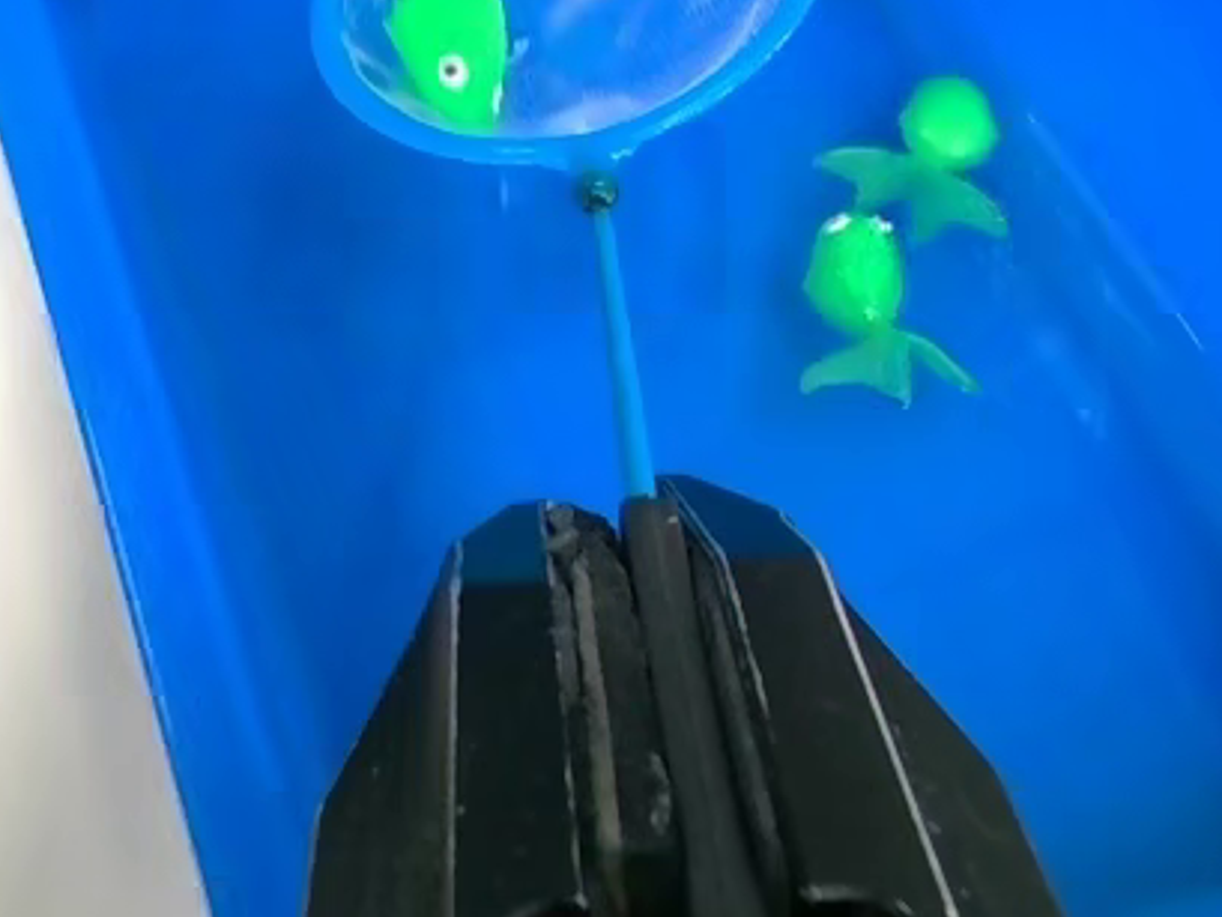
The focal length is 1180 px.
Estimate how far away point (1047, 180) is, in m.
0.219
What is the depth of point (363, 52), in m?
0.177
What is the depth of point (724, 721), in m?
0.065
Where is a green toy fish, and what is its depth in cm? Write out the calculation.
Location: (948, 129)
Endpoints: (829, 170), (990, 155)
Span in the image = √((990 − 829)² + (170 − 155)²) = 162 px
Real span ≈ 3.0 cm
Depth = focal length × real span / span in the image = 1180 × 3.0 / 162 = 21.9 cm
